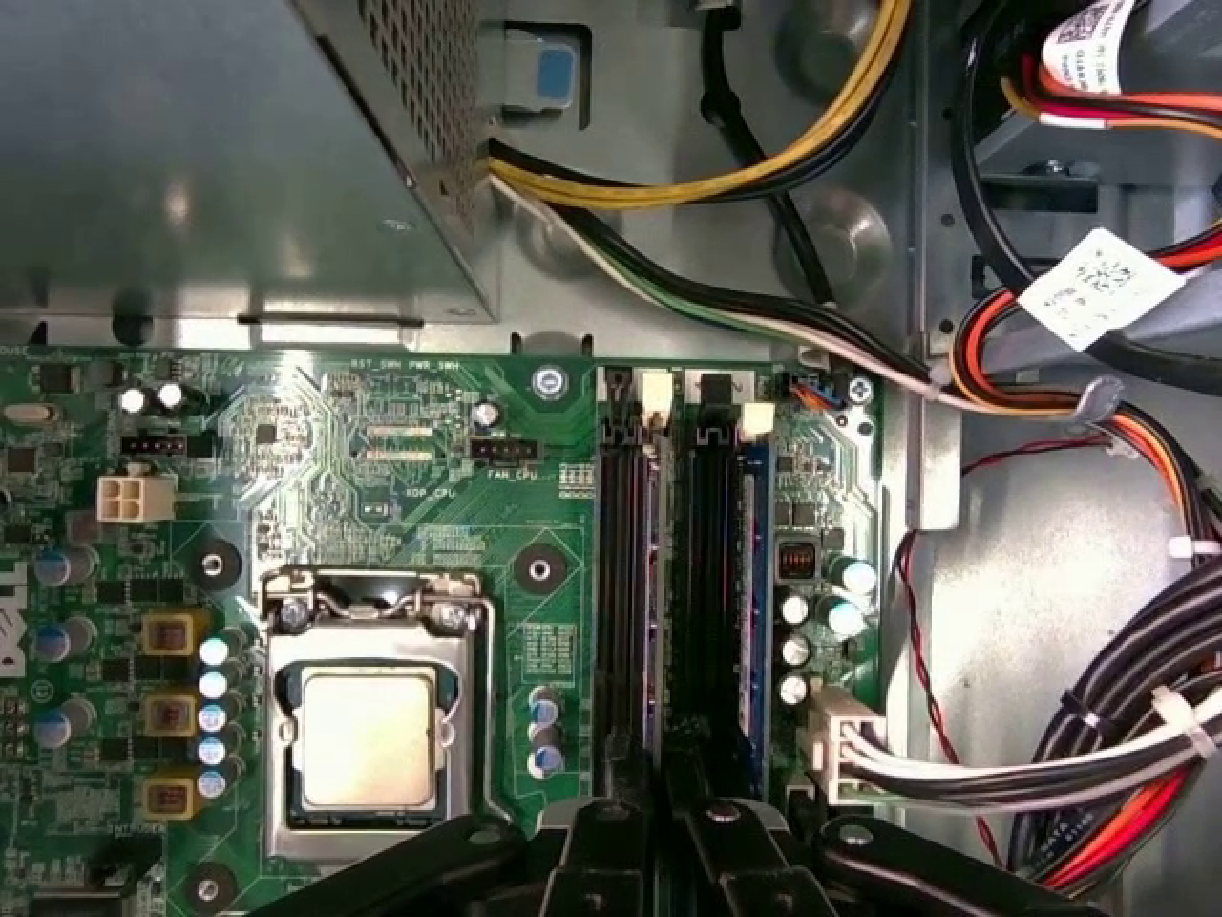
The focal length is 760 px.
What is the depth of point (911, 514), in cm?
18.6
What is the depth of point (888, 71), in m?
0.124
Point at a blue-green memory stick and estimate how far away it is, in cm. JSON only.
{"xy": [753, 574], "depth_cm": 15.5}
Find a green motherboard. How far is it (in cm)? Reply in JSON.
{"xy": [382, 440], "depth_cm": 17.5}
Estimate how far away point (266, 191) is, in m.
0.096
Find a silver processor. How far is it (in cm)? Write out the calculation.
Position in the image: (361, 734)
Endpoints: (363, 669), (363, 810)
Size in pixels = 810 − 669 = 141 px
Actual size ≈ 3.2 cm
Depth = focal length × actual size / size in pixels = 760 × 3.2 / 141 = 17.2 cm
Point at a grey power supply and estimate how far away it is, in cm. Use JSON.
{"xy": [189, 155], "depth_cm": 8.5}
